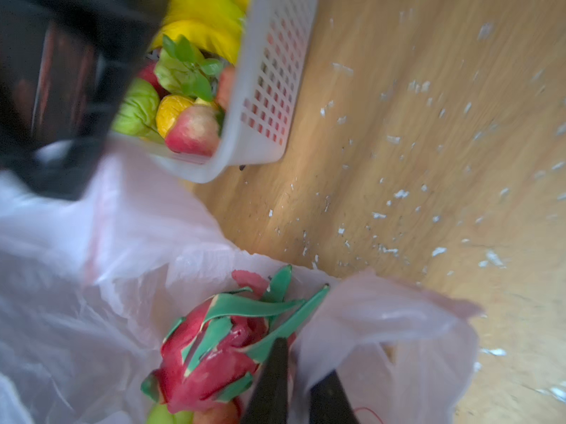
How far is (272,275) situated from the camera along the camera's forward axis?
25.0 cm

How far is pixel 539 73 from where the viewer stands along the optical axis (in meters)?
0.14

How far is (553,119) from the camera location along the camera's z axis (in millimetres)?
140

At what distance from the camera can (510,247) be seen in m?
0.15

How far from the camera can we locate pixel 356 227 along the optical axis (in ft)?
0.70

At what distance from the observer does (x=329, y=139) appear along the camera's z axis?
23.8cm

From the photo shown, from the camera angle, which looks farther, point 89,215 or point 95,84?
point 89,215

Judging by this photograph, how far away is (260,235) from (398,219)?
0.514 ft

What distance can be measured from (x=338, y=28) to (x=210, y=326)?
0.972 ft

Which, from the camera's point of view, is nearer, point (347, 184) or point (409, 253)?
point (409, 253)

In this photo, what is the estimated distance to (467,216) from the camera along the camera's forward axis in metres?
0.16

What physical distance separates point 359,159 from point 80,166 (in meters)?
0.20

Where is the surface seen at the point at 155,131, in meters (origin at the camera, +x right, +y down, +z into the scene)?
(-0.173, -0.103, 0.337)

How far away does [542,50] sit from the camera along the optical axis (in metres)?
0.14

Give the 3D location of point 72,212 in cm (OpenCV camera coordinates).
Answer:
(-7.8, 0.0, 9.3)

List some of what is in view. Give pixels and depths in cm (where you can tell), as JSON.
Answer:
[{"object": "orange-yellow fruit", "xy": [171, 111]}, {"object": "rose-red fruit", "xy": [194, 128], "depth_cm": 24.0}, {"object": "green lumpy fruit", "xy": [137, 108], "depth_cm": 31.0}, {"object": "dragon fruit", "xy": [210, 341], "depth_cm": 21.1}]

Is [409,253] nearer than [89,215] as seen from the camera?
No

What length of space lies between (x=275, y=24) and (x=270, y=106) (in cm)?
5.7
